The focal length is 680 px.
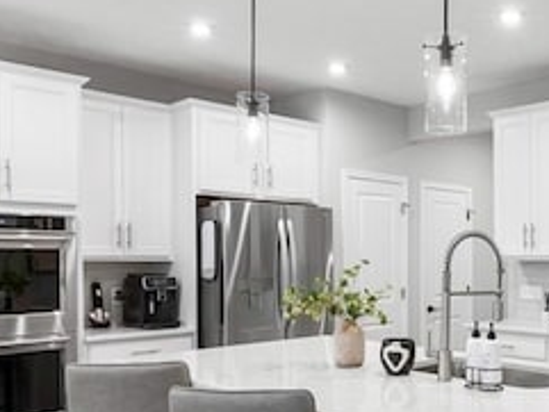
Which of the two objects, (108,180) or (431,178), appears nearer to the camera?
(108,180)

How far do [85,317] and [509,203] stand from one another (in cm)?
288

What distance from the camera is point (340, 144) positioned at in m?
5.57

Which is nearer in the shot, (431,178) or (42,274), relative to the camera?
(42,274)

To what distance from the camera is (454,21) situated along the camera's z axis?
3.80 metres

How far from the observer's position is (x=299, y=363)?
2.81m

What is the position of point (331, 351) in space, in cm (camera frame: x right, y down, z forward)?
(27, 67, 309)

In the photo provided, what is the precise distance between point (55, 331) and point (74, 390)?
1766 mm

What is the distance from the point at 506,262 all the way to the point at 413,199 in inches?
49.3

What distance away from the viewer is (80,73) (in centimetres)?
524

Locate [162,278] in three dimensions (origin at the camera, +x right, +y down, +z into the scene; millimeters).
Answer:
(-695, 507, 4877)

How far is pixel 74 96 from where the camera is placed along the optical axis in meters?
4.53

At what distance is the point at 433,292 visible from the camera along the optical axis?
234 inches

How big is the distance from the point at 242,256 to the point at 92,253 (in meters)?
0.91

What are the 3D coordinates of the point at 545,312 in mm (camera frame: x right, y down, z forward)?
(1877, 739, 4397)

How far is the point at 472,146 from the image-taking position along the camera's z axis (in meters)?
6.32

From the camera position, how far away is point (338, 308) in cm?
260

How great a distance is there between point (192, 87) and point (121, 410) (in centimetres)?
354

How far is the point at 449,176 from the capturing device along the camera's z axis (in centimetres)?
623

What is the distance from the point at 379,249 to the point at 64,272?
2408mm
